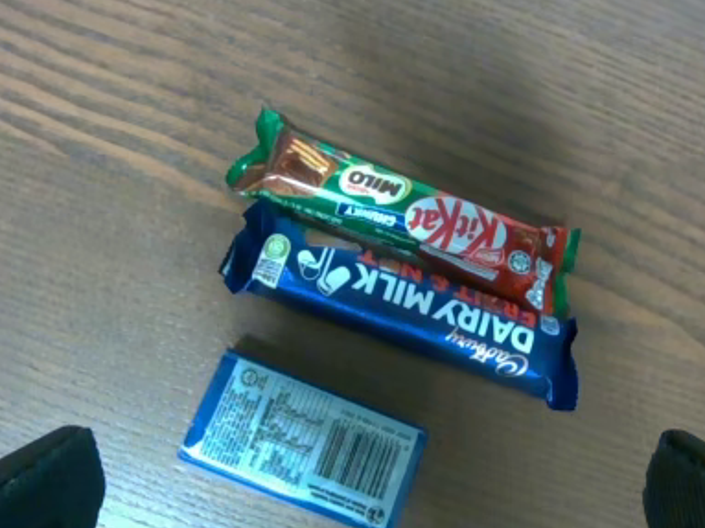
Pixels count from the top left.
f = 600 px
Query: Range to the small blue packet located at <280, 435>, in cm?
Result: 19.9cm
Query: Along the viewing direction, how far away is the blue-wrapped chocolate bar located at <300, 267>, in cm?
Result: 22.1cm
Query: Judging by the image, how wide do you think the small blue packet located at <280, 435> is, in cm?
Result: 3.7cm
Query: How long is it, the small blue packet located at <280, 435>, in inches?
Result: 3.0in
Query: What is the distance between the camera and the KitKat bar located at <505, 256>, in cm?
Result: 23.1cm
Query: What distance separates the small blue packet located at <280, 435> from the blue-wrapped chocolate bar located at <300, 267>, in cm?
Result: 6.0cm
